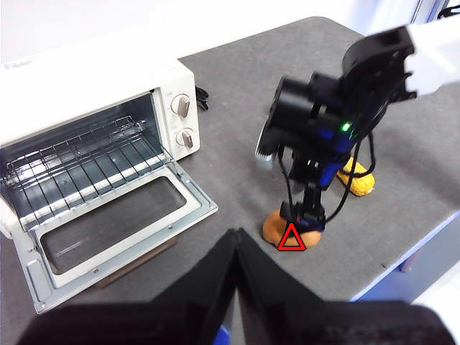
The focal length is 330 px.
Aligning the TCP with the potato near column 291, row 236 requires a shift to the right.
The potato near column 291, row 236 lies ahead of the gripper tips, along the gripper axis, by 344 mm.
